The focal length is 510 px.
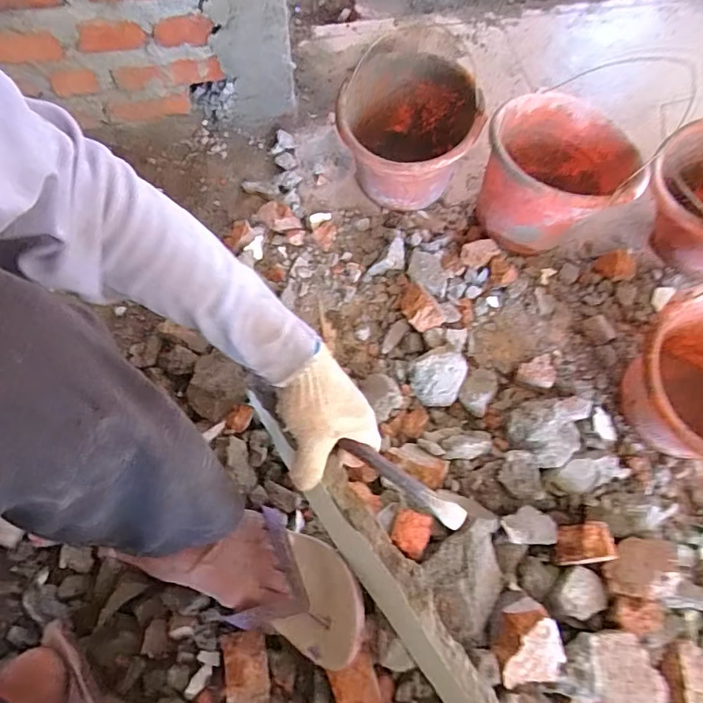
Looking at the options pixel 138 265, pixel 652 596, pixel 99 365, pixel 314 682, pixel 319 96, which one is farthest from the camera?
pixel 319 96

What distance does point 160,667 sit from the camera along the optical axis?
542mm

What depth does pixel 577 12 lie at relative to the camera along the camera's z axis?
1.132 meters

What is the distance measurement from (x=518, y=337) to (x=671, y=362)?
224 millimetres

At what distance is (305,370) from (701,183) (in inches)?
32.25

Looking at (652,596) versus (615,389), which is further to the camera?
(615,389)

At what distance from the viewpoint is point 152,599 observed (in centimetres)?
58.3

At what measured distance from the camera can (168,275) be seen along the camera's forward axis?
35.2 centimetres

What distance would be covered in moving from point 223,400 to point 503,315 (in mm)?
452

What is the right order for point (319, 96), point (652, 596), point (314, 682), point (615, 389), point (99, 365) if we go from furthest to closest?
point (319, 96)
point (615, 389)
point (652, 596)
point (314, 682)
point (99, 365)

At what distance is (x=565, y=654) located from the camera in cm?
53.4

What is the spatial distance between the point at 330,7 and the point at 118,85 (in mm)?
566

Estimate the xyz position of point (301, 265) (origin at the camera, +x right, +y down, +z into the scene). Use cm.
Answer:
(-8.4, -14.6, 85.0)

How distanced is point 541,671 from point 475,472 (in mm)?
228

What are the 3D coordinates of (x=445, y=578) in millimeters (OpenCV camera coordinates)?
(101, 246, 547)

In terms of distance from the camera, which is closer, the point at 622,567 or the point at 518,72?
the point at 622,567

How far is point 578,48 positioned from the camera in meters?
1.133

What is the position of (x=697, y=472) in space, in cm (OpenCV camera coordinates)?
(48.1, 16.8, 70.1)

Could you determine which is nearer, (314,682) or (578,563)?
(314,682)

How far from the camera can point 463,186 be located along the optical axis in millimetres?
940

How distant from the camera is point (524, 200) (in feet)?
2.384

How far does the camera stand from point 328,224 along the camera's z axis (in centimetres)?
85.6

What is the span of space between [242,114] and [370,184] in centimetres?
33.3
